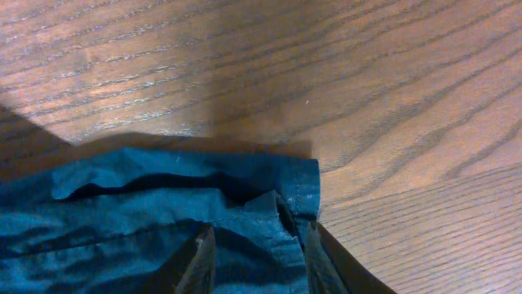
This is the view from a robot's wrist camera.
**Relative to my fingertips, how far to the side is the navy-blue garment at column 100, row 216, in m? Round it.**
I'd say 0.08 m left.

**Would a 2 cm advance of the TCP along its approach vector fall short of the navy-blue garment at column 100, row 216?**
Yes

